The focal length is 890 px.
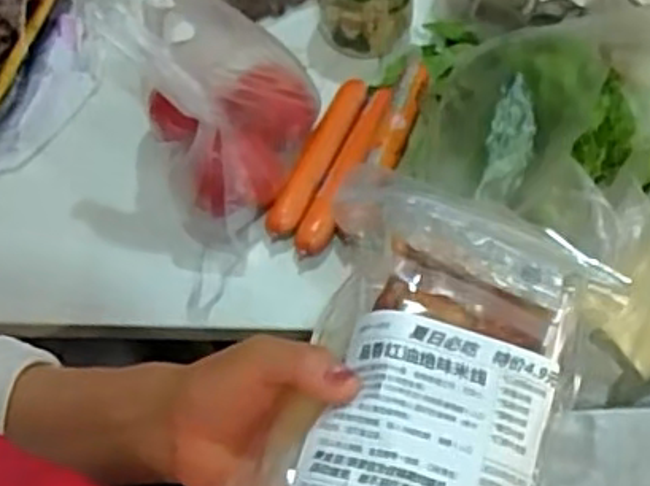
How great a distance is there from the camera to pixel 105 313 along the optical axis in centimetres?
73.8

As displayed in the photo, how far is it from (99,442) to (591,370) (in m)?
0.304

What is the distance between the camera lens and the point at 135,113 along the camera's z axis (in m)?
0.825

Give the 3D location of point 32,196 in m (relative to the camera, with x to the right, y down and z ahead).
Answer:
(-0.253, -0.041, 0.783)

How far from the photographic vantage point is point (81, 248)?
2.486 feet

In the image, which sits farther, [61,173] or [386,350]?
[61,173]

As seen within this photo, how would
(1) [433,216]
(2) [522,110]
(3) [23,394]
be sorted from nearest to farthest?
1. (1) [433,216]
2. (3) [23,394]
3. (2) [522,110]

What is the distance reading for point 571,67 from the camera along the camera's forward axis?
0.668m

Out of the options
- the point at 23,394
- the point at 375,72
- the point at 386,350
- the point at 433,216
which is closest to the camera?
the point at 386,350

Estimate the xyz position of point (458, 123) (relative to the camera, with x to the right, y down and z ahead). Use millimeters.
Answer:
(105, -94, 692)

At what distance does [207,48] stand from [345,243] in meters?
0.193

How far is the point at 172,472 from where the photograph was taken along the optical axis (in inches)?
15.98

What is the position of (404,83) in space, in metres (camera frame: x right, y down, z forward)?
(0.070, -0.141, 0.779)

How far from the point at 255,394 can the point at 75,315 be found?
393 mm

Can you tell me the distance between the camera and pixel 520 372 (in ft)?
1.172

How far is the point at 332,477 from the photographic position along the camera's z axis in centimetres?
33.8

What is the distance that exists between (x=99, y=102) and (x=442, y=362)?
568mm

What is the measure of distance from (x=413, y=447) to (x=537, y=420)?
0.055 metres

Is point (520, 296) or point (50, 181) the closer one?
point (520, 296)

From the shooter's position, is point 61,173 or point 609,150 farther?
point 61,173

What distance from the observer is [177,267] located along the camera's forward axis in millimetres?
741

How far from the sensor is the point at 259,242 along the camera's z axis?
0.744 metres

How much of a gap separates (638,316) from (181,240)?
369 millimetres
